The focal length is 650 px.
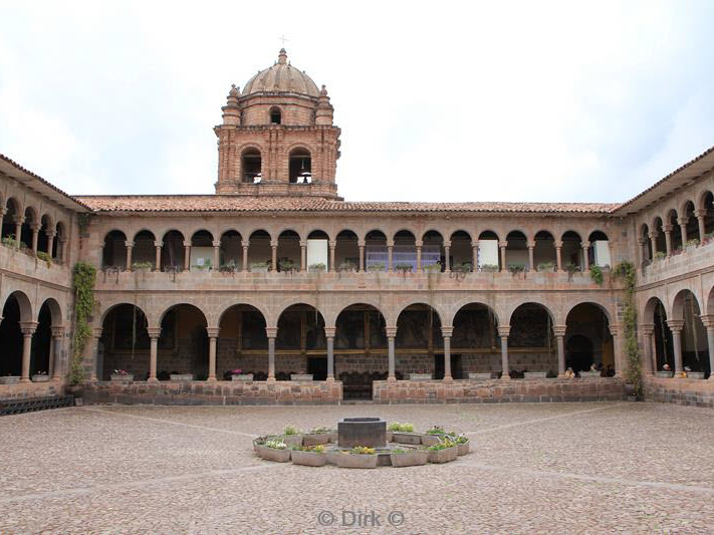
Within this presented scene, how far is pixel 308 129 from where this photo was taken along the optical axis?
34657 millimetres

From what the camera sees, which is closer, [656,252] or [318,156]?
[656,252]

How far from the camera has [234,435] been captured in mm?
15097

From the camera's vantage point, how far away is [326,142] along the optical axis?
34646mm

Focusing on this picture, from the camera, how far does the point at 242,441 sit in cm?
1401

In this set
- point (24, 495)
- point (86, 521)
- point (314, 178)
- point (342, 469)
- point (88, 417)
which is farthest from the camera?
point (314, 178)

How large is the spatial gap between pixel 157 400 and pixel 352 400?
7.41m

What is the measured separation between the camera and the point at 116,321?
28749 mm

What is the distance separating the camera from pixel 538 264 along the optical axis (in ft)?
90.0

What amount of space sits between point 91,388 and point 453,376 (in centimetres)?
1516

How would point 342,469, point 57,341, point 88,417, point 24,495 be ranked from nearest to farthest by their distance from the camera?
point 24,495, point 342,469, point 88,417, point 57,341

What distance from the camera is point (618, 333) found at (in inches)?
1018

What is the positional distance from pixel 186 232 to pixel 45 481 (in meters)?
17.2

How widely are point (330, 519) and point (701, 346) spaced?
23.5m

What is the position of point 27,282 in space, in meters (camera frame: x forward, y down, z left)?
(22.21, 0.51, 11.16)

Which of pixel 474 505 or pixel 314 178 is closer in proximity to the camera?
pixel 474 505

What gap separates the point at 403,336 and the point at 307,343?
4.24 m

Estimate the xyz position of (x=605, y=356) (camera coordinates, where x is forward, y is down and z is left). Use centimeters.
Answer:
(2894, 399, -1107)

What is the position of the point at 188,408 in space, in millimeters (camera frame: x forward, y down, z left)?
(23494, 5055, 6066)

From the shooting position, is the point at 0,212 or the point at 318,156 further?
the point at 318,156

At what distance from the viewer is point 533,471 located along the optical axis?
10.2m

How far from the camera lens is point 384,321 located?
28.9m

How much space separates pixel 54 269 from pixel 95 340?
330cm
